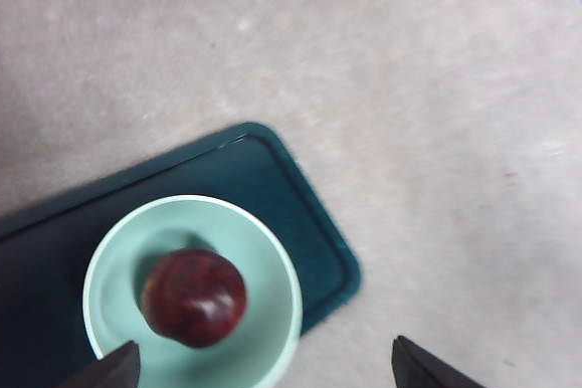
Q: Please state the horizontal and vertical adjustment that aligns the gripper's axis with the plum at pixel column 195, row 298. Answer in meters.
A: Left by 0.042 meters, then down by 0.050 meters
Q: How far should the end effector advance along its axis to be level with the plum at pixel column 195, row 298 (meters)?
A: 0.126 meters
